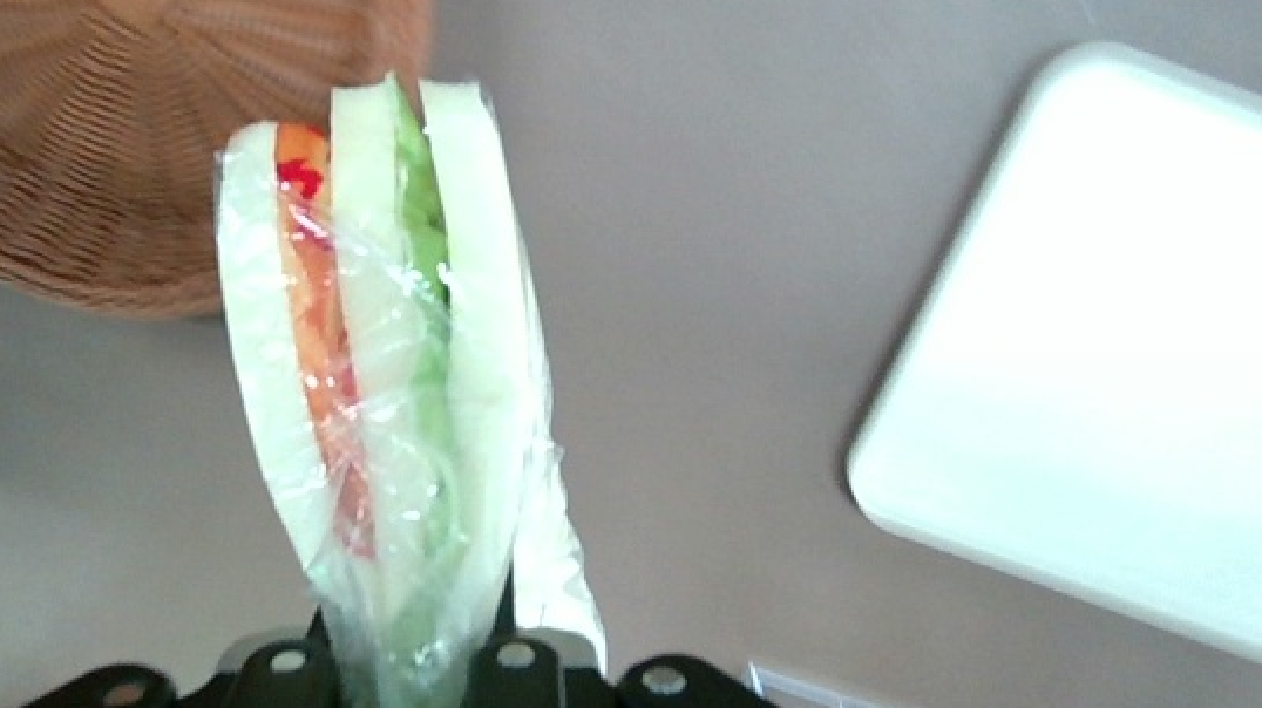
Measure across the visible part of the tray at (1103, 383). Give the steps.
True size ≈ 27.9 cm
Edge pixels: (1058, 589), (1235, 89)
Size in pixels = √((1235 − 1058)² + (589 − 89)²) = 530 px
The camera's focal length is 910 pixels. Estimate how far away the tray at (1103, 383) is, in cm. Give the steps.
Distance from the camera = focal length × true size ÷ size in pixels = 910 × 27.9 ÷ 530 = 47.9 cm
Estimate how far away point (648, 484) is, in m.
0.510
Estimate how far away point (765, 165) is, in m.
0.455
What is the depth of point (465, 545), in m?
0.132
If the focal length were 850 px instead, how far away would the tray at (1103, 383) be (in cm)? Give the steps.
Distance from the camera = focal length × true size ÷ size in pixels = 850 × 27.9 ÷ 530 = 44.7 cm
